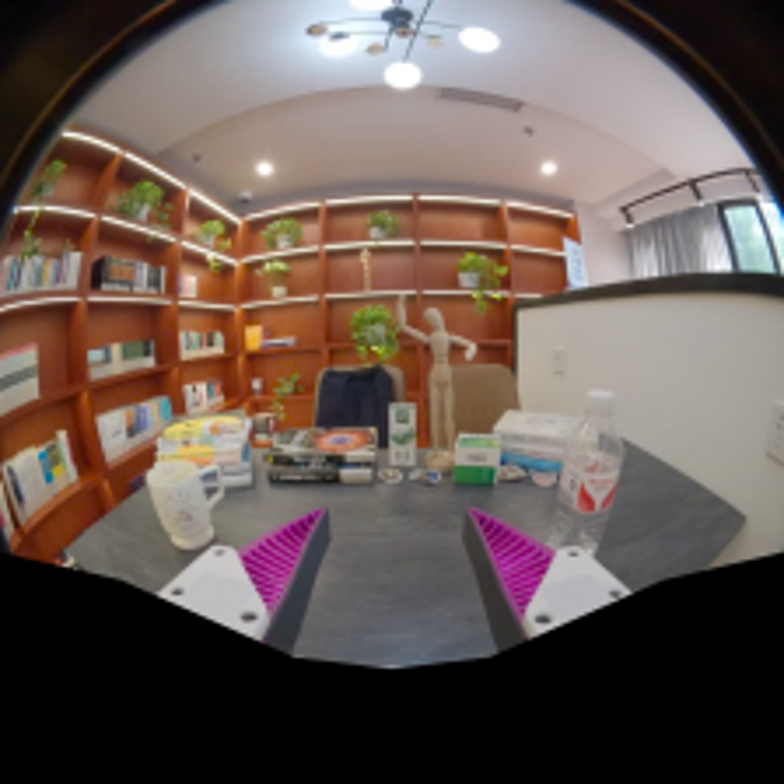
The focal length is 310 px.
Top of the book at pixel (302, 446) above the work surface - 50 millimeters
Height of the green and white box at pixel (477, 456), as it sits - 77 millimeters
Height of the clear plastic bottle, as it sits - 218 millimeters
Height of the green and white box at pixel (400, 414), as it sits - 133 millimeters
